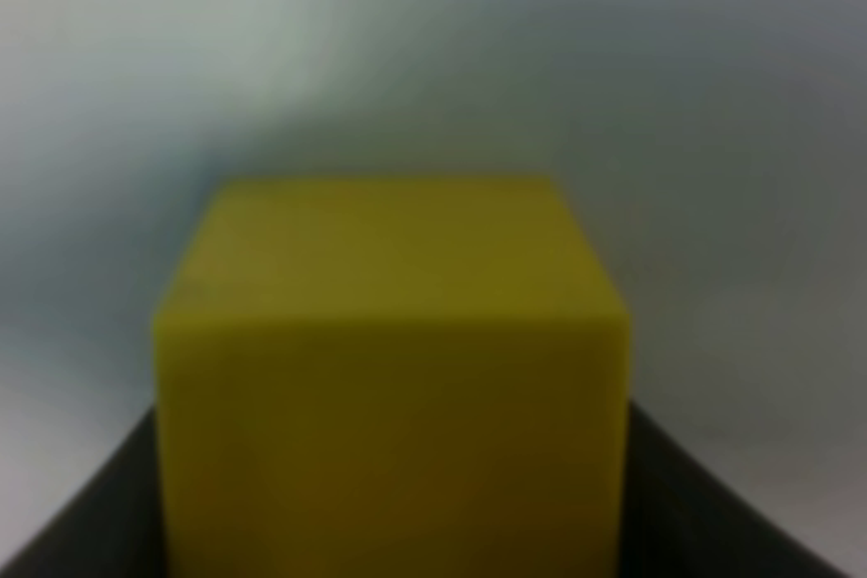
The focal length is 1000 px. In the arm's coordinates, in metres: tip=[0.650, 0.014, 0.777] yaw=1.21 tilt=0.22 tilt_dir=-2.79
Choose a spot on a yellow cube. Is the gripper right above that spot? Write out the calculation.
Yellow cube: at (388, 380)
Spot straight below the gripper: (362, 433)
Error right in the picture ≈ 0.004 m
Error up in the picture ≈ 0.018 m
Picture right, in the arm's axes = (cos(yaw), sin(yaw)) = (cos(1.21), sin(1.21)) = (0.353, 0.936)
Picture up, in the arm's axes = (-sin(yaw), cos(yaw)) = (-0.936, 0.353)
Move = error right × picture right + error up × picture up = 0.004 × (0.353, 0.936) + 0.018 × (-0.936, 0.353) = (-0.015, 0.010) m
Goal = tip + move = (0.650, 0.014) + (-0.015, 0.010) = (0.635, 0.024) m
Distance to move = √((-0.015)² + 0.010²) = 0.018 m
Lined up (within 0.02 m)? 0.018 < 0.02, so yes
